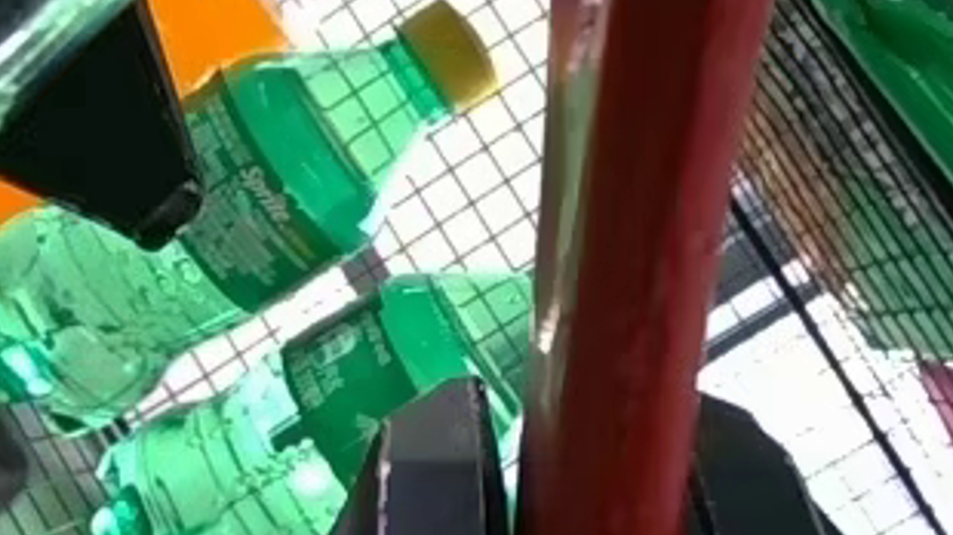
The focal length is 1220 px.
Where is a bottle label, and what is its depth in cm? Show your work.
Position in the image: (345, 373)
Opposite edges: (301, 417), (408, 369)
Size in pixels = √((408 - 301)² + (417 - 369)²) = 117 px
True size ≈ 3.3 cm
Distance = focal length · true size / size in pixels = 1220 · 3.3 / 117 = 34.4 cm
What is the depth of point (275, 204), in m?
0.314
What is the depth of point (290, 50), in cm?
34.7
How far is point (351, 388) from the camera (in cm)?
33.0
